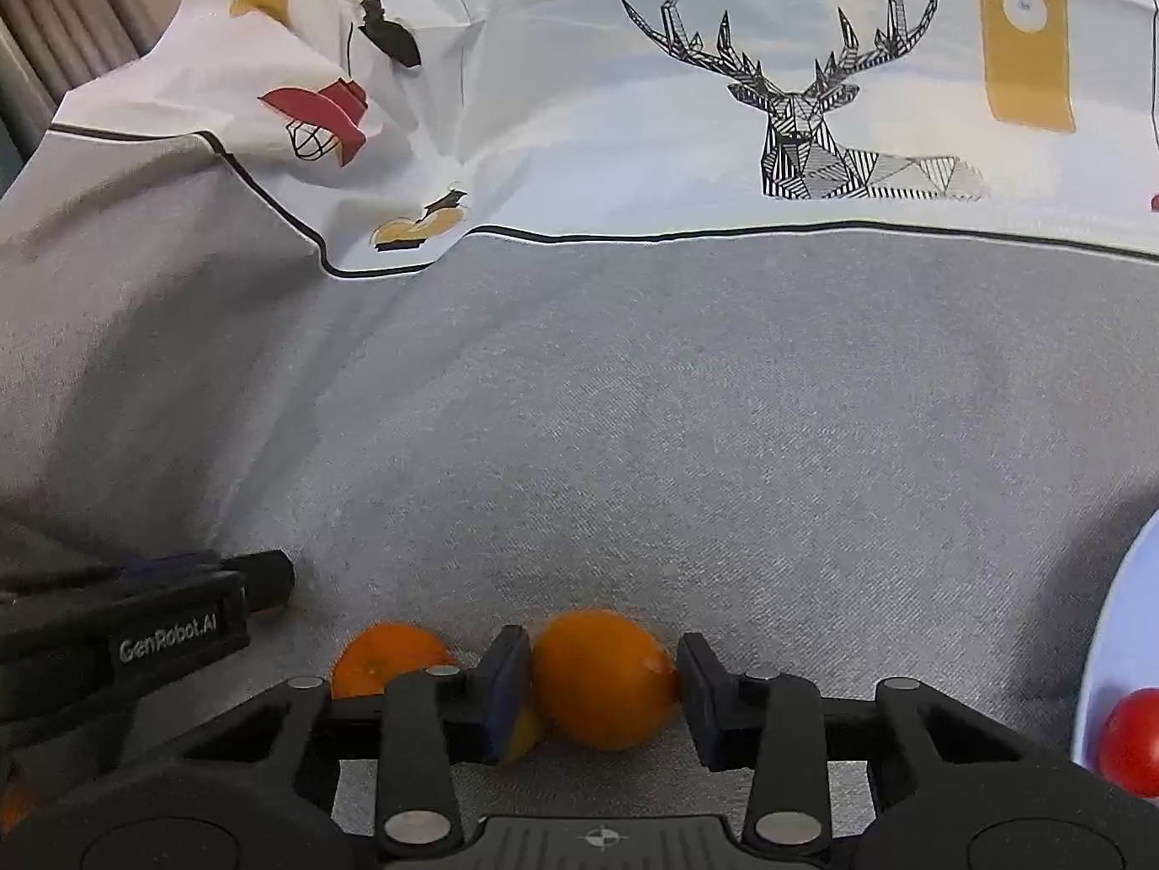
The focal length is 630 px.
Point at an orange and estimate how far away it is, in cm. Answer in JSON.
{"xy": [603, 679], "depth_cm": 13.1}
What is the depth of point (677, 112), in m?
0.334
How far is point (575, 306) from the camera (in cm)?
26.7
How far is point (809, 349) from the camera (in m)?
0.229
